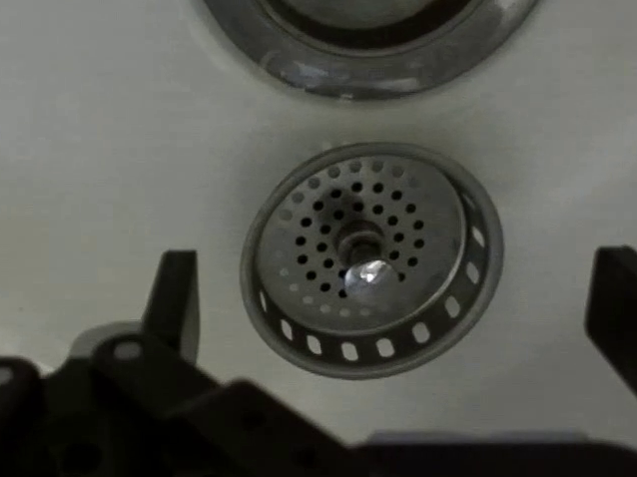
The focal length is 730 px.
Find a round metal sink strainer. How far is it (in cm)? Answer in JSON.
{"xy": [373, 250], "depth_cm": 24.3}
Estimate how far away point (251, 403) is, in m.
0.094
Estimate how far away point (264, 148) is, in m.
0.247
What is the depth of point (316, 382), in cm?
28.2
